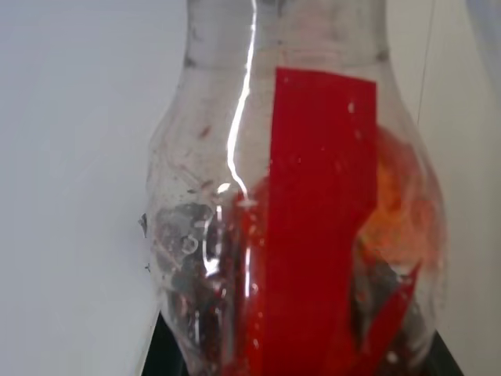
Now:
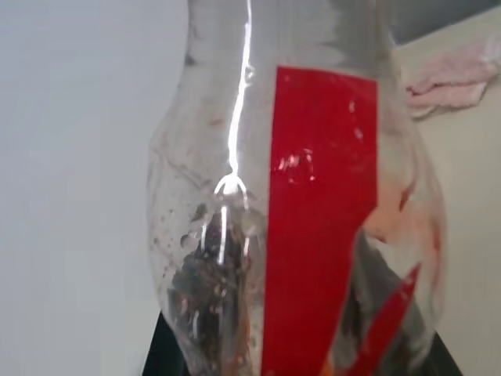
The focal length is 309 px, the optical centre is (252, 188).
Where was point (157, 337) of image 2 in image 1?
on the gripper
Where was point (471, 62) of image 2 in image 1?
out of view
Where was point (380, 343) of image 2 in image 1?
on the gripper
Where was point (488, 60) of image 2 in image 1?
out of view
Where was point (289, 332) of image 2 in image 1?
on the gripper
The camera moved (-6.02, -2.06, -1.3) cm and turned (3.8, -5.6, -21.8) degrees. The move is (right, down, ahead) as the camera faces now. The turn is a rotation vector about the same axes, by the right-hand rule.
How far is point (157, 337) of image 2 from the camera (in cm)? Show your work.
Same point in image 1: it moves with the camera, so can't triangulate
Depth ≈ 6.0 cm
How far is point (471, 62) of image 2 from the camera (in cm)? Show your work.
Same point in image 1: out of view, so can't triangulate
Depth ≈ 45.5 cm
